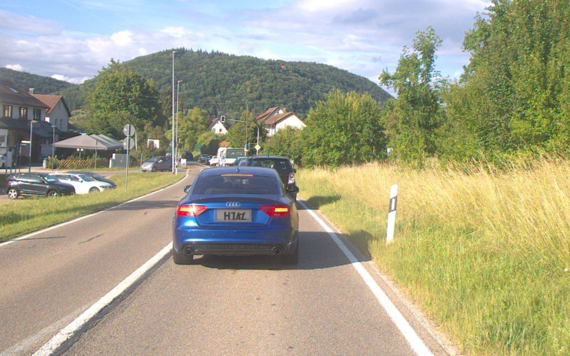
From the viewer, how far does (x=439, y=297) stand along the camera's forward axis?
23.4 ft

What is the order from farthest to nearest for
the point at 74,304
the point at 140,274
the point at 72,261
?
the point at 72,261 → the point at 140,274 → the point at 74,304

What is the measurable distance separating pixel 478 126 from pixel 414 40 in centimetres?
1003

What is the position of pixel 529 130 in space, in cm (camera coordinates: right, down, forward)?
(612, -113, 1677)

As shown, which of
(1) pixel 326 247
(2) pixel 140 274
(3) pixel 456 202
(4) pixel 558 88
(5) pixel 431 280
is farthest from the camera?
(4) pixel 558 88

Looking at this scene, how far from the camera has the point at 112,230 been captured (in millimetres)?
14452

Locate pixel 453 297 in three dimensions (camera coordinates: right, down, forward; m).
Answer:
(1.75, 1.19, 7.03)

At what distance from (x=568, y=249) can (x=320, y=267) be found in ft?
11.0

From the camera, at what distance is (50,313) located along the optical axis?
6.86 meters

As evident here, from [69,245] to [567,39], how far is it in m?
14.8

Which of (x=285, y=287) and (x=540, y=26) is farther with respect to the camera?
(x=540, y=26)

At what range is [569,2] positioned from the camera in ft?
68.8

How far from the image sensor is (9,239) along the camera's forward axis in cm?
1286

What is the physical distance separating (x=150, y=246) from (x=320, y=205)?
10.3 meters

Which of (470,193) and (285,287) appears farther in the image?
(470,193)

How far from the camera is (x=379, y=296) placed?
25.1 ft

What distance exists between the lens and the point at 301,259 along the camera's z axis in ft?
32.8

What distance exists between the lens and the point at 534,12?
18918 millimetres

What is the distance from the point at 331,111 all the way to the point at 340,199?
30360 mm

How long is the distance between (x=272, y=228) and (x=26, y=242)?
5.62 metres

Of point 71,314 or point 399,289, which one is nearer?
point 71,314

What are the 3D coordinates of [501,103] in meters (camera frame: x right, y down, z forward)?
(6.08, -1.99, 18.81)

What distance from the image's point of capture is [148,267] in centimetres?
960
